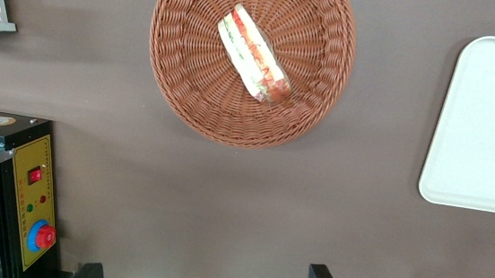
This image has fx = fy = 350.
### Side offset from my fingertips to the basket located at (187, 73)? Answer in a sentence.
It's 0.061 metres to the left.

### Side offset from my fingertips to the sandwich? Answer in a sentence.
It's 0.039 metres to the right.

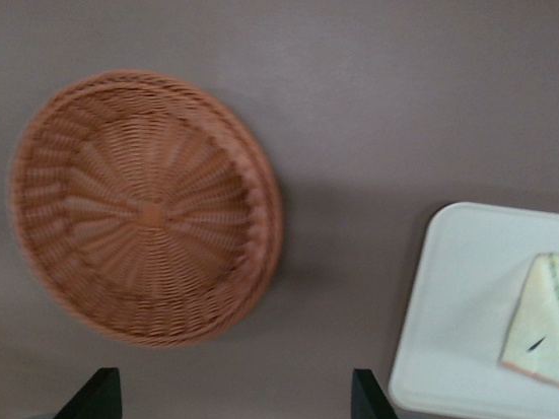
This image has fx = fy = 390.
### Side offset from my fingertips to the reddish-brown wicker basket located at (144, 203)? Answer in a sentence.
It's 0.127 metres to the left.

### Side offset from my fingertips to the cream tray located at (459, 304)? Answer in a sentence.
It's 0.234 metres to the right.

